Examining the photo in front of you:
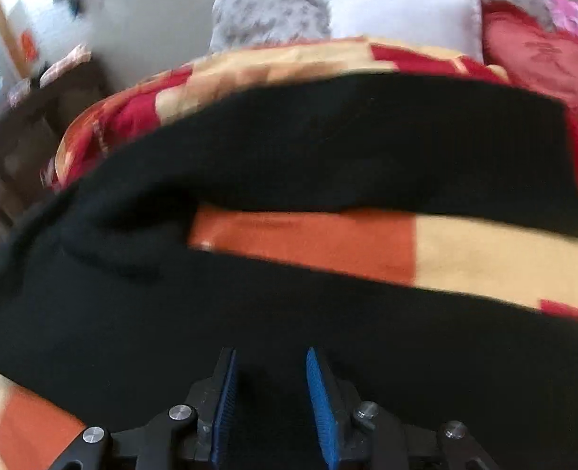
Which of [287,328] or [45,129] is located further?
[45,129]

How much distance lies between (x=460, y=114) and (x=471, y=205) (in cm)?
6.7

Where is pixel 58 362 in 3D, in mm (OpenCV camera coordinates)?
(-148, 76, 130)

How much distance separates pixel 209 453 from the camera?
0.056 m

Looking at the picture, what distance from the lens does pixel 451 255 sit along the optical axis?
5.75 inches

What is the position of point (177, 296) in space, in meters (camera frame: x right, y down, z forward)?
(-0.062, 0.033, 0.150)

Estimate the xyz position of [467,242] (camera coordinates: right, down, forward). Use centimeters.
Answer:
(10.6, 0.0, 15.0)

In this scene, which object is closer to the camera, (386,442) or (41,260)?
(386,442)

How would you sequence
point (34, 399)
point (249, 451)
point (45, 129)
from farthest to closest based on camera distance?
point (45, 129), point (34, 399), point (249, 451)

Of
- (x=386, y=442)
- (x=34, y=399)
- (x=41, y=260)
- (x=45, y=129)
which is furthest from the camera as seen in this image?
(x=45, y=129)

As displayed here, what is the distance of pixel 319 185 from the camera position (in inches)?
7.22

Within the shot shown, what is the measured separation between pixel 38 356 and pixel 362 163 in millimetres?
260

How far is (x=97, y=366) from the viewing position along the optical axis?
127 millimetres

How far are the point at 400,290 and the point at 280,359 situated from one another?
0.067 m

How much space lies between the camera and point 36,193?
1.545m

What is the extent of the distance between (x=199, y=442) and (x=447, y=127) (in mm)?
217

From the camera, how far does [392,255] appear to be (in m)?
0.151

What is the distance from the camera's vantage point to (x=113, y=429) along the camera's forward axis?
0.341 feet

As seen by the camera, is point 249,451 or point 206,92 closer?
point 249,451

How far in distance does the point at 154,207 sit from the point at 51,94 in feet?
5.207

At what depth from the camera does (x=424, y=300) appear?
129mm

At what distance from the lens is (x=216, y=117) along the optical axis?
0.201 m

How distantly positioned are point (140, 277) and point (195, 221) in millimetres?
56
